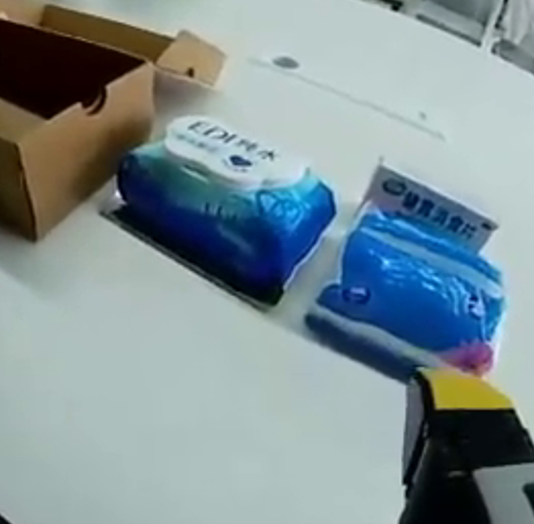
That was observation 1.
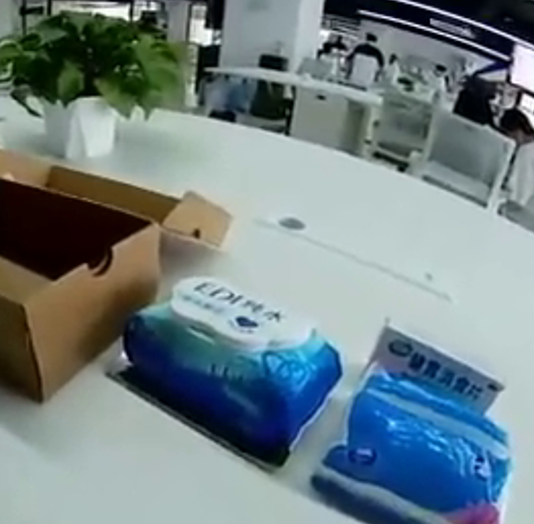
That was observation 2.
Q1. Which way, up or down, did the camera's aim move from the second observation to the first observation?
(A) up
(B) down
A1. B

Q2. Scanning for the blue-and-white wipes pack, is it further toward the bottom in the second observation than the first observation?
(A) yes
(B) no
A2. A

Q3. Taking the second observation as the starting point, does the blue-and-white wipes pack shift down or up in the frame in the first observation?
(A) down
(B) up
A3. B

